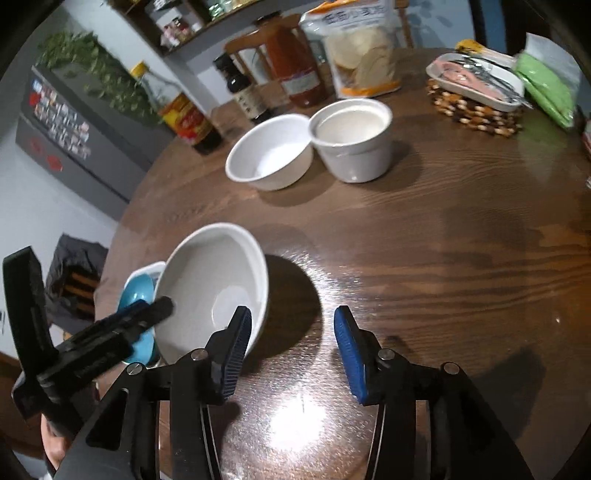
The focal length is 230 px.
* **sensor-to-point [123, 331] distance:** 4.5 in
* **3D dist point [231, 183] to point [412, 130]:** 10.5 in
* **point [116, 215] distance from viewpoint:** 56.3 in
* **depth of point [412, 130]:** 9.0 in
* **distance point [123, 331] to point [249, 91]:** 15.4 in
